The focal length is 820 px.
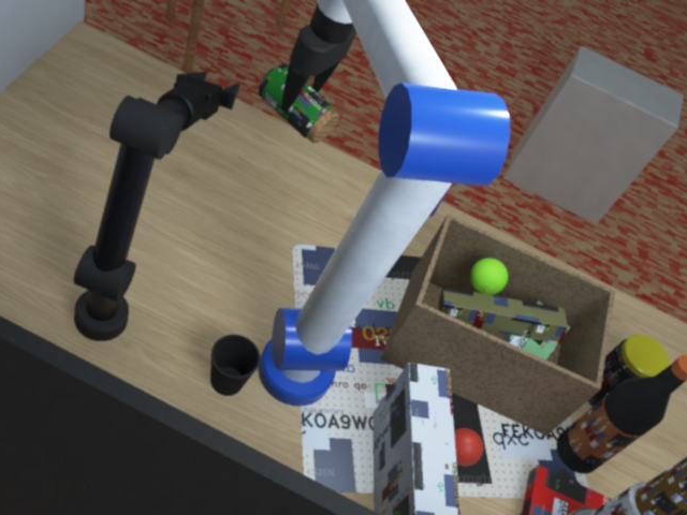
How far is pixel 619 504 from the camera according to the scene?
3.471ft

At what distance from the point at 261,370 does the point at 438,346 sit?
0.276 metres

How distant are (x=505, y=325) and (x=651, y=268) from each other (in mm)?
1536

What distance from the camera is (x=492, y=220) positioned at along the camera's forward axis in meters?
2.591

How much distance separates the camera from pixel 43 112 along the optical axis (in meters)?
1.461

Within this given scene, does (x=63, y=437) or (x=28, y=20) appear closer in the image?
(x=63, y=437)

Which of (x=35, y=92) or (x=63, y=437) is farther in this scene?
(x=35, y=92)

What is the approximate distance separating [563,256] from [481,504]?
4.796 feet

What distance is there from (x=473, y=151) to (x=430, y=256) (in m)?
0.551

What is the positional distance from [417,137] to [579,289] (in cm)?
71.7

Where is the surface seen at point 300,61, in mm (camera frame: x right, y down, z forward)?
(-66, -297, 1242)

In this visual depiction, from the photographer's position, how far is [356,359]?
1.341 meters

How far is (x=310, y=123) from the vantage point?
134.1 centimetres

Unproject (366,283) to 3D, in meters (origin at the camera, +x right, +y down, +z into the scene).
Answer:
(0.028, 0.032, 0.990)

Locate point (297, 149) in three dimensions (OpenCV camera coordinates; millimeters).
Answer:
(-88, -208, 1582)

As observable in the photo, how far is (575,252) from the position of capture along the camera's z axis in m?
2.611

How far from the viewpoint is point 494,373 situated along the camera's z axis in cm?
128.3

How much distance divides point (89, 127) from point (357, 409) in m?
0.700

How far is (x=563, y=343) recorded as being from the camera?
1.466 metres

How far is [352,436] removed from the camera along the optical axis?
49.55 inches
